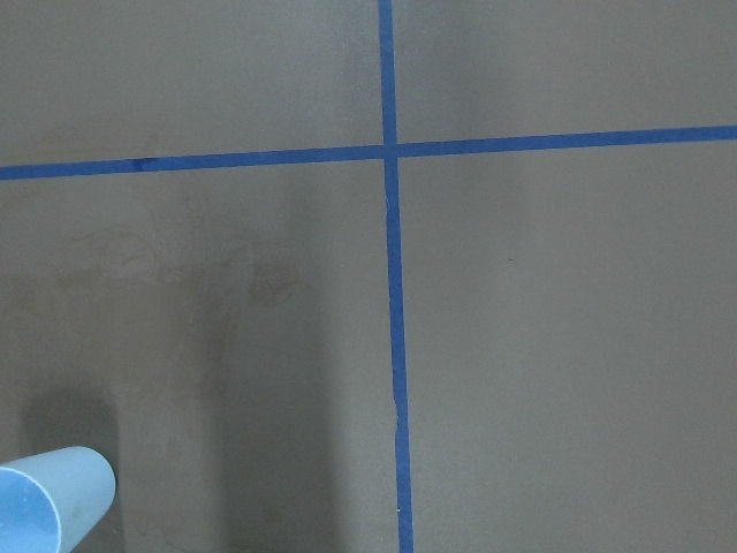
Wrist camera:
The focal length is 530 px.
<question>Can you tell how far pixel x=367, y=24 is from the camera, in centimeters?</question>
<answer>39.5 cm.</answer>
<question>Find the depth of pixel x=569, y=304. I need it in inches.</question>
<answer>15.1 in.</answer>
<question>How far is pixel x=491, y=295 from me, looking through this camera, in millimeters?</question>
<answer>386 mm.</answer>
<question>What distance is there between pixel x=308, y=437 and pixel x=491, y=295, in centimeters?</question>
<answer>16.9 cm.</answer>
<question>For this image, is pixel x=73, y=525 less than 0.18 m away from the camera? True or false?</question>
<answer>False.</answer>
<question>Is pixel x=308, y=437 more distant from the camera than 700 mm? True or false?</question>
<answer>False.</answer>
